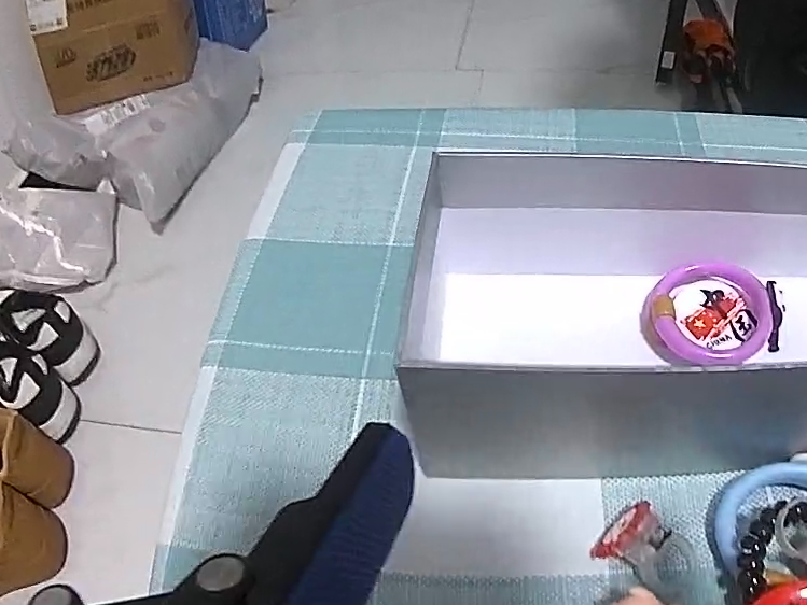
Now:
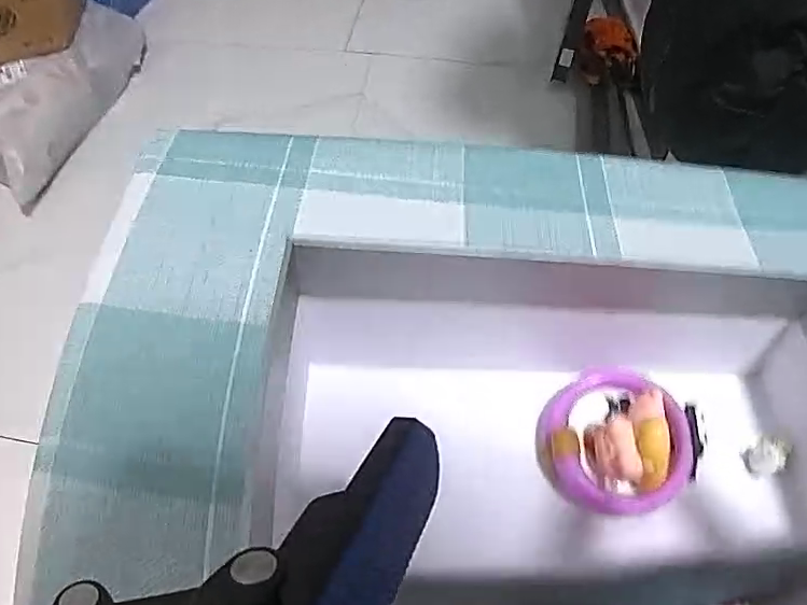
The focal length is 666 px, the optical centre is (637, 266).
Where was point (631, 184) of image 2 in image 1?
[723, 132]
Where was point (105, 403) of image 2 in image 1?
[269, 311]
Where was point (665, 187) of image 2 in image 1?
[753, 133]
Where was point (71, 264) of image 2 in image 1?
[205, 273]
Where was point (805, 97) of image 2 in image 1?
out of view
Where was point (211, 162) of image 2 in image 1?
[355, 131]
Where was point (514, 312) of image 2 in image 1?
[621, 212]
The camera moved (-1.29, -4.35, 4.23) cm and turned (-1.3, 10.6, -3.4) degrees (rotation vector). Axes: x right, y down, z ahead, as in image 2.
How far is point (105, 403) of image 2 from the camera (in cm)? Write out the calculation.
Same point in image 1: (269, 311)
Lens distortion: too large to triangulate
Estimated depth ≈ 16.8 cm
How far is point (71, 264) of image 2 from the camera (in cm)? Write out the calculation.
Same point in image 1: (205, 273)
Lens distortion: too large to triangulate
Estimated depth ≈ 60.4 cm
